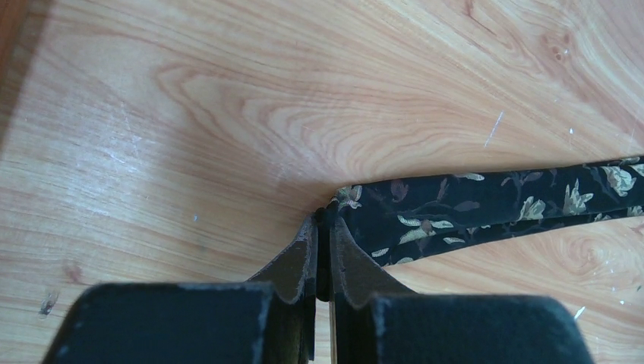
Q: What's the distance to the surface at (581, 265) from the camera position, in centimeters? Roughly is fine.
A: 25 cm
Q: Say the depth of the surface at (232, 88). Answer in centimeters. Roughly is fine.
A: 13 cm
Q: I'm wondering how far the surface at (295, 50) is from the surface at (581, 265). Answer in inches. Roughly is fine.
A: 11 in
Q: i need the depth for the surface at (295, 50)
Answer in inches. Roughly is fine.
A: 5 in
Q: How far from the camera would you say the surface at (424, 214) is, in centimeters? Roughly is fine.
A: 17 cm
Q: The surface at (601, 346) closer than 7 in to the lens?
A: no
